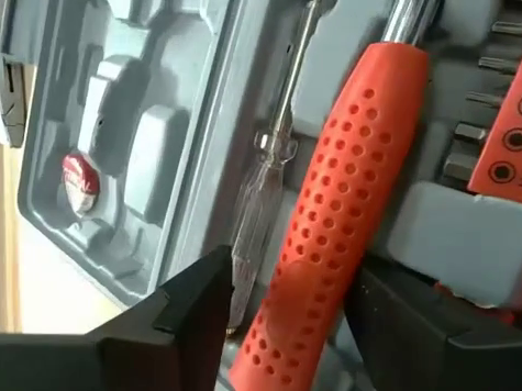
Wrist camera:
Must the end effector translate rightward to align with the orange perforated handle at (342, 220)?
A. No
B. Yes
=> B
